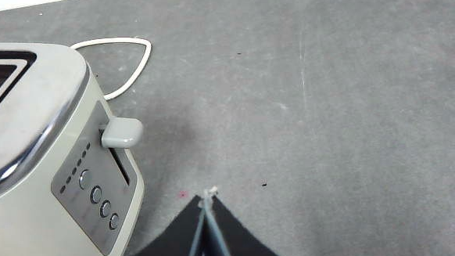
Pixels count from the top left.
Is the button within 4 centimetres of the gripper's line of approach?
no

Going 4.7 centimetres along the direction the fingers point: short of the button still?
yes

